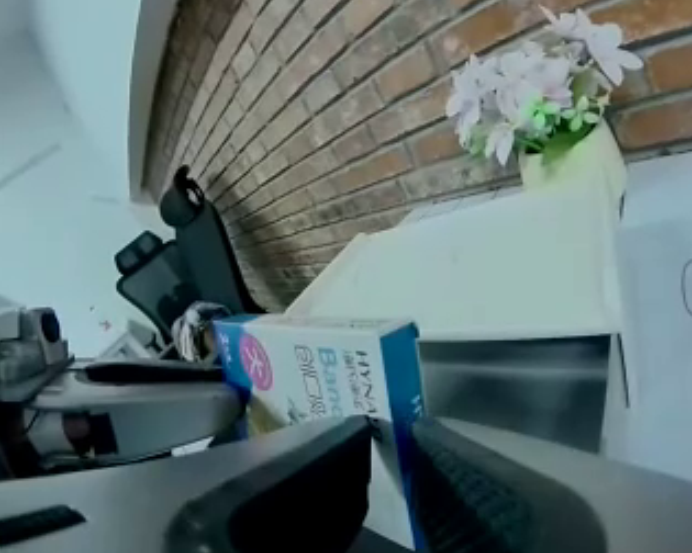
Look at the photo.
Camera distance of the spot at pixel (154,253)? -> 215.8 cm.
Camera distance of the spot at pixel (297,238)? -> 104.7 cm.
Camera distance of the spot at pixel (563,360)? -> 16.9 cm.
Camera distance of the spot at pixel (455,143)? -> 46.4 cm.
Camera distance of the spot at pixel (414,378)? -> 11.3 cm.
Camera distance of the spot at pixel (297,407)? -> 13.2 cm.
